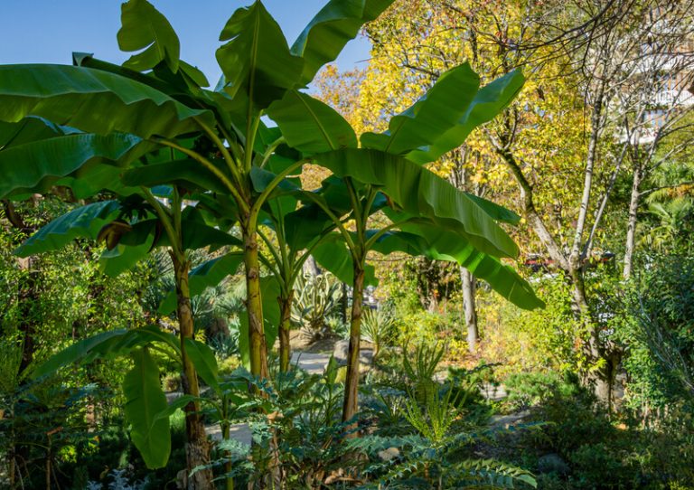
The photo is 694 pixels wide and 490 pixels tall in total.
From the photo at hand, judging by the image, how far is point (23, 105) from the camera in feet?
8.64

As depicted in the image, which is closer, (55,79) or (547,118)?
(55,79)

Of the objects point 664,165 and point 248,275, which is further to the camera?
point 664,165

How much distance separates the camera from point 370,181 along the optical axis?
3238 mm

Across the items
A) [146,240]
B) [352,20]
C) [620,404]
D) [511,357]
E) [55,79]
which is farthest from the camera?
[511,357]

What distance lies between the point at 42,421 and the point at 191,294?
1576mm

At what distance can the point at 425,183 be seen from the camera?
10.9 feet

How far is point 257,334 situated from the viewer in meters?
3.65

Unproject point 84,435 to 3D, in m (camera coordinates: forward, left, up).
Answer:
(4.30, 2.07, -1.50)

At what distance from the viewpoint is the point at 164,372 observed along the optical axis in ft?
39.5

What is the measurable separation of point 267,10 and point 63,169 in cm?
149

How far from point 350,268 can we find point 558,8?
3924 mm

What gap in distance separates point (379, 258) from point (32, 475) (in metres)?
9.69

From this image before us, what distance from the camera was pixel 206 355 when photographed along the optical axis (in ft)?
13.9

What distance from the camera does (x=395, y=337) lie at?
48.9 feet

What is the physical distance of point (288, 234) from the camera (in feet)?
15.5

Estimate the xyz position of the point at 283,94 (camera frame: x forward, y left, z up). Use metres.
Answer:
(3.44, 0.40, 0.95)

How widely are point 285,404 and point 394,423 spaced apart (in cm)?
79

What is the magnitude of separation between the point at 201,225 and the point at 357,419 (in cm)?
228

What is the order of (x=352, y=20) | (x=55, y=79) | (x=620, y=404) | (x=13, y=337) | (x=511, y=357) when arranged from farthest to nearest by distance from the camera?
(x=511, y=357) → (x=620, y=404) → (x=13, y=337) → (x=352, y=20) → (x=55, y=79)

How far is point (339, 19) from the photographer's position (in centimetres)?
334

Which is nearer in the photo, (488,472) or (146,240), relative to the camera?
(488,472)

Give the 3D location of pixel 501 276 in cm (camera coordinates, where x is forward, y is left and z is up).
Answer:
(475, -135, -27)
